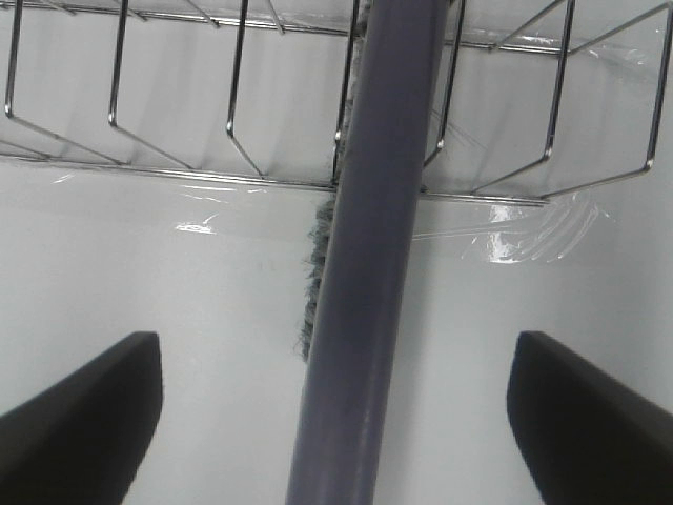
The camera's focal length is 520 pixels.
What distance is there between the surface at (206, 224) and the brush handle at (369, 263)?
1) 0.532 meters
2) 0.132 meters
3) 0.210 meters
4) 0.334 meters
2
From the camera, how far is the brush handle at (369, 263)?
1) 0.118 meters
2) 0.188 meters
2
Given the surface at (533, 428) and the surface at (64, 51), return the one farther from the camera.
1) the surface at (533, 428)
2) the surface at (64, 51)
2
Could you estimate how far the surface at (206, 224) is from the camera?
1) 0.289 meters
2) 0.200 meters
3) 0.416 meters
1
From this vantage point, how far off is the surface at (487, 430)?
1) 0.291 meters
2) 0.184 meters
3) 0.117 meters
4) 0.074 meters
1
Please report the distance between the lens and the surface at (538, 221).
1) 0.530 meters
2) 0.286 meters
2
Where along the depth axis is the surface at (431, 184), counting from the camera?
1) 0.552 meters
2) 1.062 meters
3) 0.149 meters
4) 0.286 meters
4
